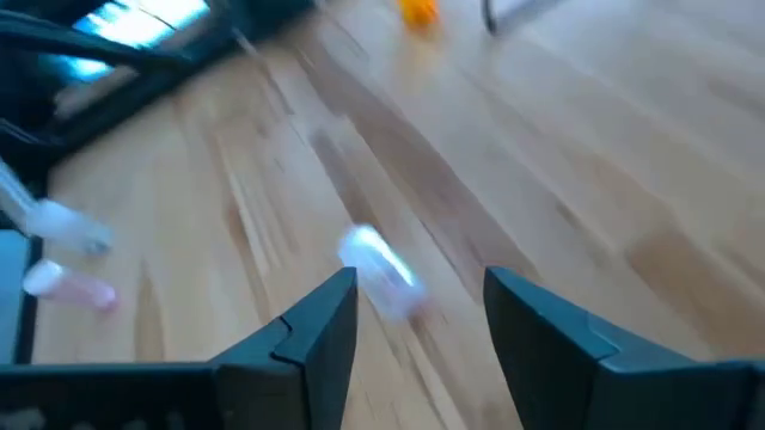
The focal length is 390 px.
**Question:** Measure the gap from the fingertips to the white cap located at 46,272. Tell me briefly.
**Answer:** That's about 34.4 centimetres.

